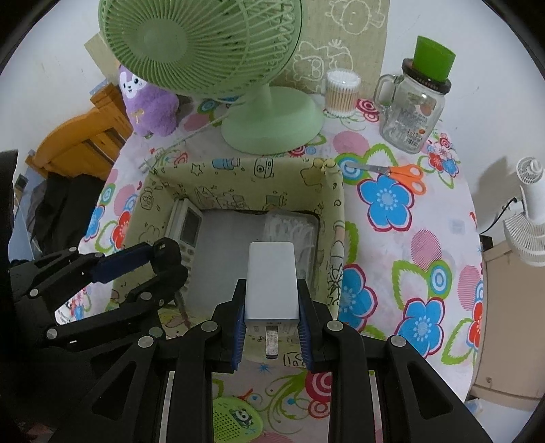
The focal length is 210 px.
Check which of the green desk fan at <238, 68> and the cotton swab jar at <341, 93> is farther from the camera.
The cotton swab jar.

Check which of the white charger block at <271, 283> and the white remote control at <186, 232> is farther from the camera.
The white remote control.

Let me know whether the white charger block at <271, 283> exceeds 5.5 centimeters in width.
No.

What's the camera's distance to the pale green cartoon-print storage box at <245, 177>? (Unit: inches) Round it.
About 7 inches.

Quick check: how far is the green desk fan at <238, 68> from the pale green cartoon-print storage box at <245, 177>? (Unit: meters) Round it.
About 0.10 meters.

